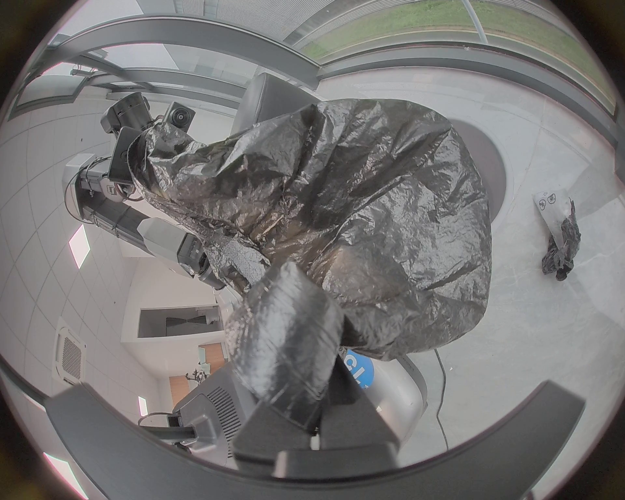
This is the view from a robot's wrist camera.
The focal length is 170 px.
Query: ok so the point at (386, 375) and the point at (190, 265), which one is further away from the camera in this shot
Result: the point at (190, 265)
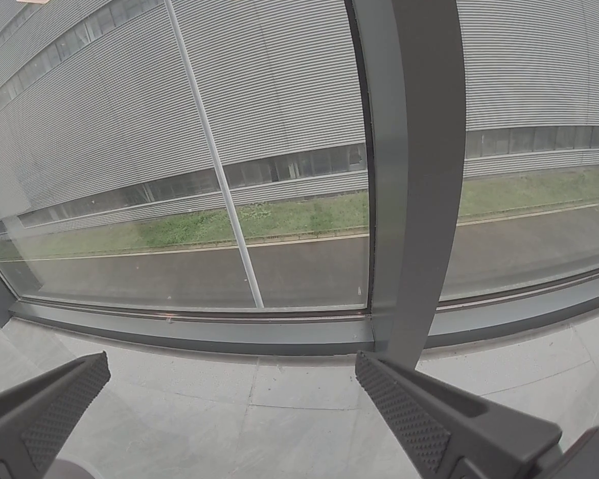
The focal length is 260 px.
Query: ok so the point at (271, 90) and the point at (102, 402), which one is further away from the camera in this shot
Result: the point at (102, 402)
